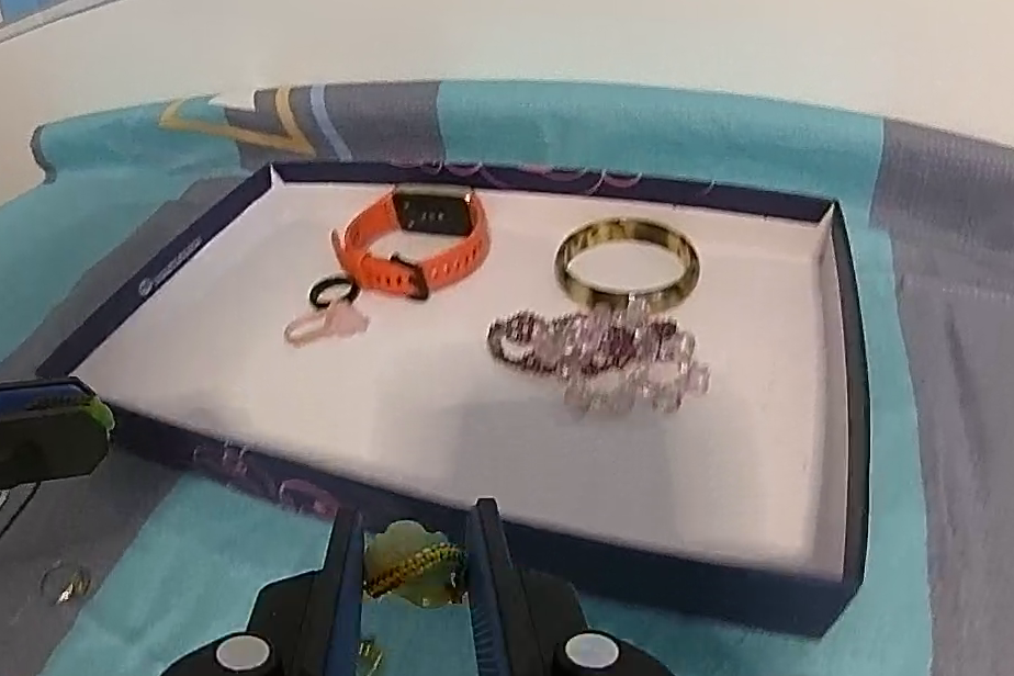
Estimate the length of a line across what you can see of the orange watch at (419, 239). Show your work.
Actual size: about 6.9 cm
Endpoints: (351, 278), (481, 204)
Size in the image = sqrt((481 - 351)^2 + (278 - 204)^2) = 150 px
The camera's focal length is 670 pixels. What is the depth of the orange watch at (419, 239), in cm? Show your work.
Depth = focal length * actual size / size in the image = 670 * 6.9 / 150 = 30.8 cm
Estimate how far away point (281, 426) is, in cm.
24.6
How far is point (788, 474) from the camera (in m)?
0.186
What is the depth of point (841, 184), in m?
0.294
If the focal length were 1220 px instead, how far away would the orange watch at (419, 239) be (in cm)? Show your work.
Depth = focal length * actual size / size in the image = 1220 * 6.9 / 150 = 56.1 cm
